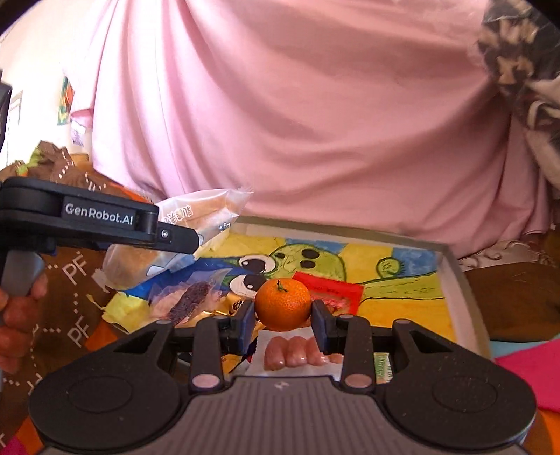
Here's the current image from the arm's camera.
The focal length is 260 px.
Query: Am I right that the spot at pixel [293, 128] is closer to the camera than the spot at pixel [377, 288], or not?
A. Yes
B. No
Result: B.
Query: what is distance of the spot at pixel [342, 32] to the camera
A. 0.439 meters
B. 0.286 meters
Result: B.
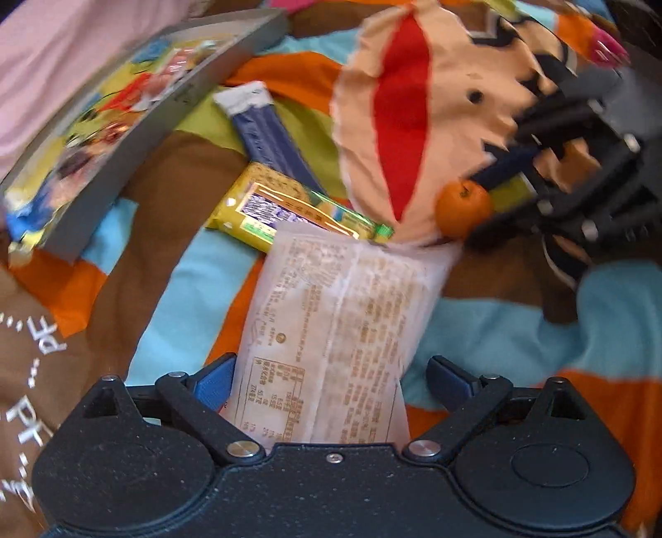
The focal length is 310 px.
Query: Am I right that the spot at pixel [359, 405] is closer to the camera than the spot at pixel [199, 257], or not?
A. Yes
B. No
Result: A.
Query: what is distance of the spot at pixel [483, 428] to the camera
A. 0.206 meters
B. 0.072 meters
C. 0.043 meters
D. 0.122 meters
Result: B.
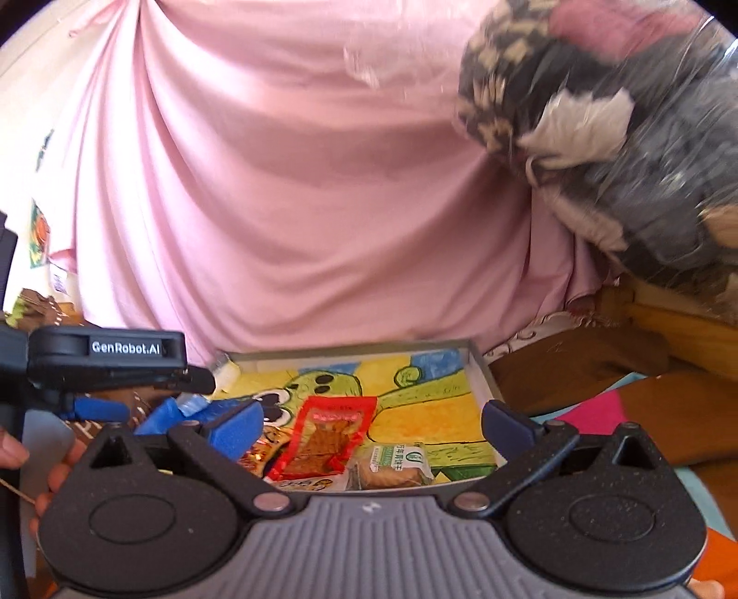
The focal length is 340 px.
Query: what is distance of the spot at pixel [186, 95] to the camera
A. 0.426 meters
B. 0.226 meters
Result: A.
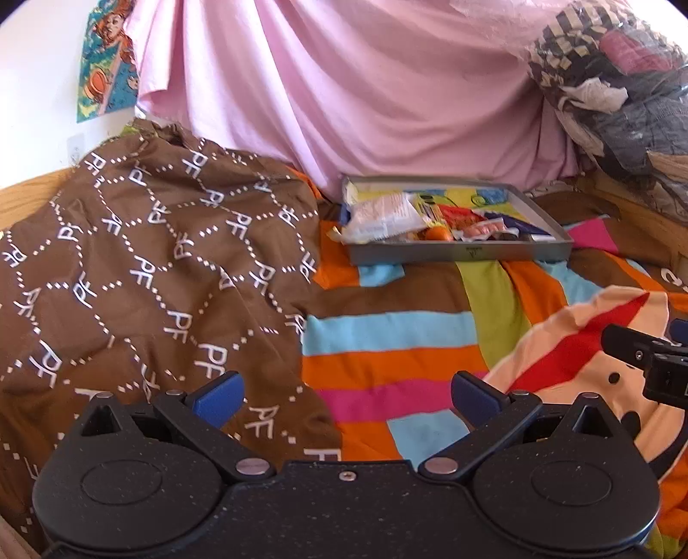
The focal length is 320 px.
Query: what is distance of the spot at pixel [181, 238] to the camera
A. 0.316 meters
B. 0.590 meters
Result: A.
